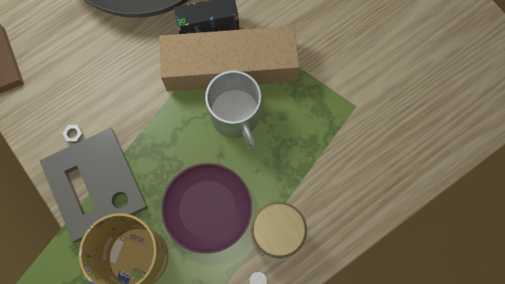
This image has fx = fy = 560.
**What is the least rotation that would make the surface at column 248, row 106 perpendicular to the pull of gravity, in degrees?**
0 degrees.

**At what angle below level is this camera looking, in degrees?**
76 degrees.

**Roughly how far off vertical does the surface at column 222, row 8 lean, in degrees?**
90 degrees.

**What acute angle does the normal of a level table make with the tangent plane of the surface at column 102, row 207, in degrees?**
90 degrees.

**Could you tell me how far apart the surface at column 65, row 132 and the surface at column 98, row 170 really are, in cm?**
8.4 centimeters.

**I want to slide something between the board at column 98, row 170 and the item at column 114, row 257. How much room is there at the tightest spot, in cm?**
1.6 centimeters.

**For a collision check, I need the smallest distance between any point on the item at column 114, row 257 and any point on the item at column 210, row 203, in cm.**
1.2 centimeters.

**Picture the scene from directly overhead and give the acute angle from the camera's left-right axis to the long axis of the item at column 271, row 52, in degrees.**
5 degrees.

